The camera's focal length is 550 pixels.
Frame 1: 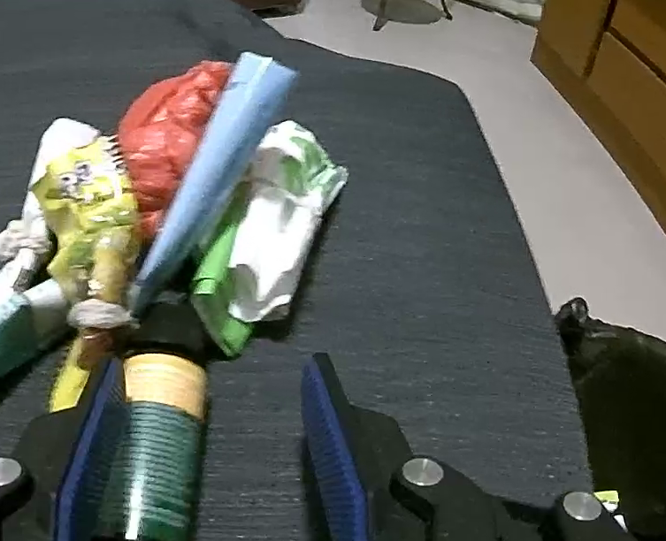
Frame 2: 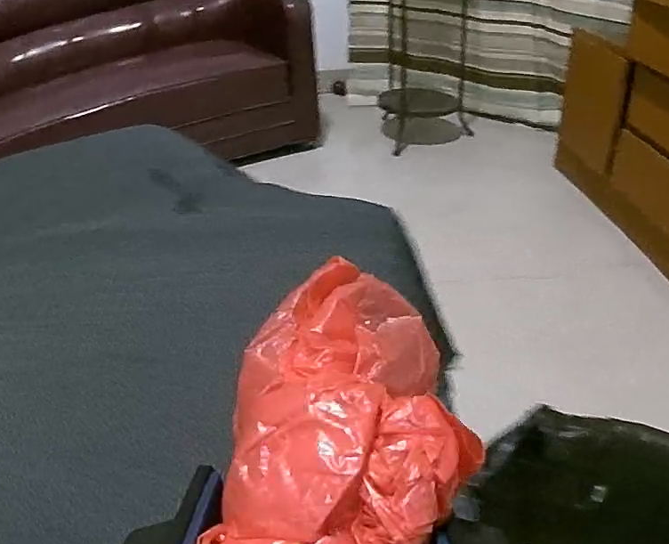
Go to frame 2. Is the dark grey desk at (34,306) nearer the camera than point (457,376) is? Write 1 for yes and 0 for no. 1
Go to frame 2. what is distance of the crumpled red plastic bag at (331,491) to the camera Depth: 8.1 centimeters.
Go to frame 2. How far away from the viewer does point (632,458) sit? It's about 28.9 centimeters away.
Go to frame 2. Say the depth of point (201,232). Somewhere near 30.7 centimeters.
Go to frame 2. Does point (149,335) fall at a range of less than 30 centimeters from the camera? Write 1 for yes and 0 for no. 1
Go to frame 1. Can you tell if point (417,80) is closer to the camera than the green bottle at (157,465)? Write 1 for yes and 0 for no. 0
